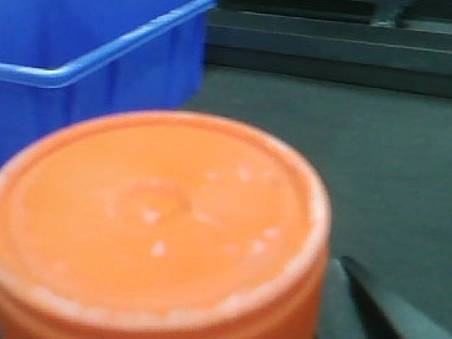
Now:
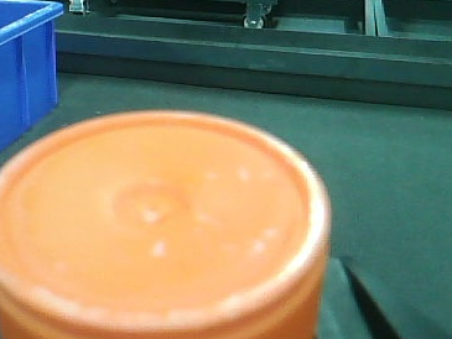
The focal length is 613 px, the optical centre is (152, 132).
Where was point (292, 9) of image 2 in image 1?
[421, 11]
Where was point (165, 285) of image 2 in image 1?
moved
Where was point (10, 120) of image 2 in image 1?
[160, 102]
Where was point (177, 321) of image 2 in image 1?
moved
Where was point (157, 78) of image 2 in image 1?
[293, 72]
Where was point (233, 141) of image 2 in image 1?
moved
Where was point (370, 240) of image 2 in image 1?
out of view
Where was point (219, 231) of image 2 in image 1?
moved
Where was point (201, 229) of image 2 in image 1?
moved
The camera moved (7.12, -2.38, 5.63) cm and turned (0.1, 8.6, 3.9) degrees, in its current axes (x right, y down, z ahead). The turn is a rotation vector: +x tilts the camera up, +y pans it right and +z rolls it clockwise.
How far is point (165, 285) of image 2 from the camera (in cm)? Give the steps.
Same point in image 1: it moved, so can't triangulate
Depth by eye ≈ 7.7 cm
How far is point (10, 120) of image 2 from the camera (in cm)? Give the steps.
Same point in image 1: (160, 102)
Lens distortion: small
Without the rotation = (160, 102) rotated by (-0.1, -8.6, -3.9) degrees = (65, 105)
Shift in x = 65 − 10 = 55 px
Pixels from centre = 65 − 152 = -87 px
Depth = (focal length × move right − pixels from centre × move ahead) ÷ shift = (613 × 7.12 − (-87) × 5.63) ÷ 55 = (4364.56 − (-489.81)) ÷ 55 = 4854.37 ÷ 55 = 88.3 cm
